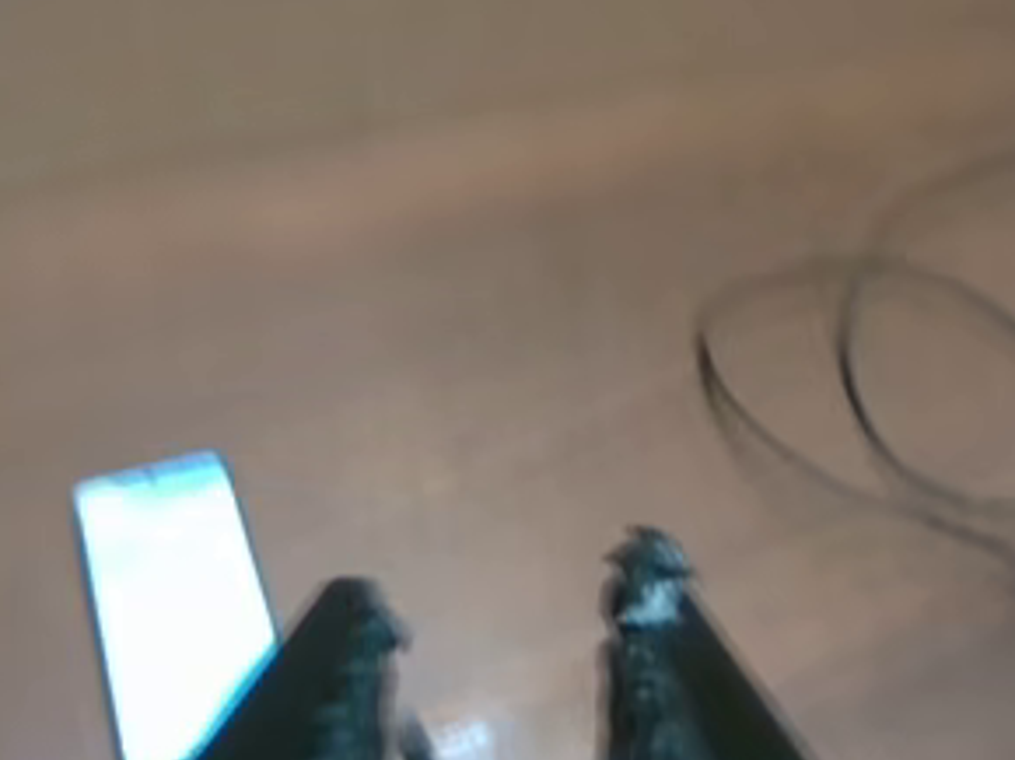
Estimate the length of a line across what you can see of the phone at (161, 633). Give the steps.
True size ≈ 7.5 cm
Edges: (98, 645), (270, 613)
Size in the image = √((270 − 98)² + (645 − 613)²) = 175 px
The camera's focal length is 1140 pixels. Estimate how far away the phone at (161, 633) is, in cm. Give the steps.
Distance from the camera = focal length × true size / size in the image = 1140 × 7.5 / 175 = 48.9 cm
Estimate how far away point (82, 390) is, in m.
0.59
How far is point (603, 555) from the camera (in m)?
0.56
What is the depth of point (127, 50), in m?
0.65
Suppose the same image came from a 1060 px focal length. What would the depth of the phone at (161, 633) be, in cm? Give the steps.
Distance from the camera = focal length × true size / size in the image = 1060 × 7.5 / 175 = 45.4 cm
